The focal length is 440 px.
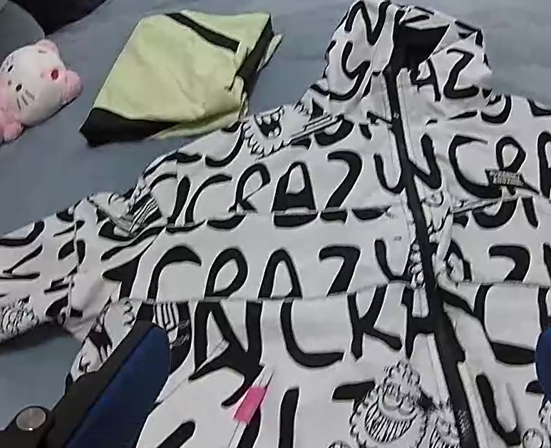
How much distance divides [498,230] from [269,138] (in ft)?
0.95

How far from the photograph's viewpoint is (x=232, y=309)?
1.251 feet

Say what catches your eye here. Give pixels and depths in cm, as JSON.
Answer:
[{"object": "Hello Kitty plush", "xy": [23, 86], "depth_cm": 66.9}, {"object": "large white hooded jacket", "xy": [322, 233], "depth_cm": 43.3}]

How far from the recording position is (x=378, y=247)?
40.3cm

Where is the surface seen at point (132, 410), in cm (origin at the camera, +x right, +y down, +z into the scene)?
(-3.4, 4.2, 9.0)

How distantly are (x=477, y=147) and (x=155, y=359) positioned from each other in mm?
457

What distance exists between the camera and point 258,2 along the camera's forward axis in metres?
0.84

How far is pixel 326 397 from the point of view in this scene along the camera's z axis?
30.1 cm

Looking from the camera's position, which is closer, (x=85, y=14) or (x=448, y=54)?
(x=448, y=54)

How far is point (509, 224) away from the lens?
38.9 cm

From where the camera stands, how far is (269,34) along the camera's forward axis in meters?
0.68

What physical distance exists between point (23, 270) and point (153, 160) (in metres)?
0.23

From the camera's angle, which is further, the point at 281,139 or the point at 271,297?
the point at 281,139

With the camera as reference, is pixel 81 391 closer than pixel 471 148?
Yes

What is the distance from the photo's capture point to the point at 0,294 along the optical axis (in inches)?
16.96

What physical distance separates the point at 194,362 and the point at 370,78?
15.69 inches

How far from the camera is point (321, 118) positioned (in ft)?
1.74

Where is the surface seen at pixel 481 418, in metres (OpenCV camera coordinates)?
(0.139, 0.140, 0.263)
